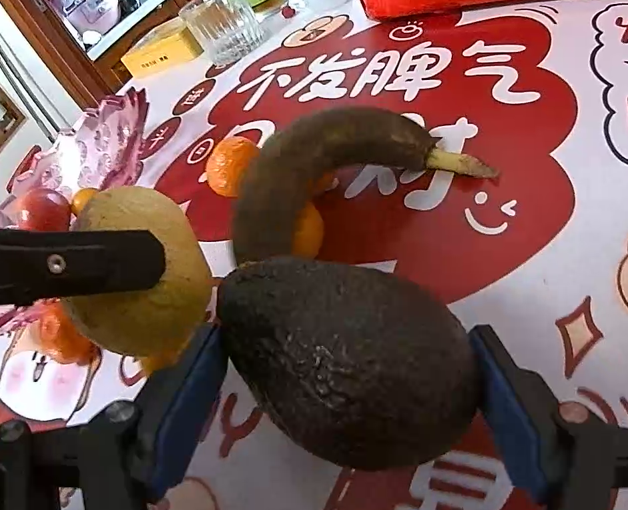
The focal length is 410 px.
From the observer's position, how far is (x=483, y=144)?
211 mm

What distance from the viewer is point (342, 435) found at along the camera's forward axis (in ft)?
0.283

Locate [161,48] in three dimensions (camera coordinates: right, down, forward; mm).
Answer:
(-240, -308, 534)

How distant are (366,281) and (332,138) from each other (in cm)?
10.8

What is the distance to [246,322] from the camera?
0.105 metres

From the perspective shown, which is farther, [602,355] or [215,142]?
[215,142]

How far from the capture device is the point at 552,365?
13.6 cm

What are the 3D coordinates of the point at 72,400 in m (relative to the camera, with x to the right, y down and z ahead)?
(-0.172, 0.106, 0.240)

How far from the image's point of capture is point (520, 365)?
0.142 m

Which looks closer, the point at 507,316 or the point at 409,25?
the point at 507,316

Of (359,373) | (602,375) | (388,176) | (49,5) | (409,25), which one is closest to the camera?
(359,373)

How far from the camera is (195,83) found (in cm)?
46.2

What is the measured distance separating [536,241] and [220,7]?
0.424 meters

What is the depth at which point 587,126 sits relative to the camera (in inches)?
7.26

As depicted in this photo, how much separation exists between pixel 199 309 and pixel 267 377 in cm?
6.0

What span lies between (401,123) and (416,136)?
0.011 m

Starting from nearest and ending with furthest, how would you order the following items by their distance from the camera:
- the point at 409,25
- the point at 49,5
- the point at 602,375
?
1. the point at 602,375
2. the point at 409,25
3. the point at 49,5

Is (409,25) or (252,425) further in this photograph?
(409,25)

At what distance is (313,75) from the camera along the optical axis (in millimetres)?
338

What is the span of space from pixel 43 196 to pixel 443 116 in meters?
0.354

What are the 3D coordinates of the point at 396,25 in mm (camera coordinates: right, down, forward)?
(76, -217, 337)

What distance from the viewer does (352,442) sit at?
8.6cm

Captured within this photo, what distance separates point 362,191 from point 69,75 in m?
1.306
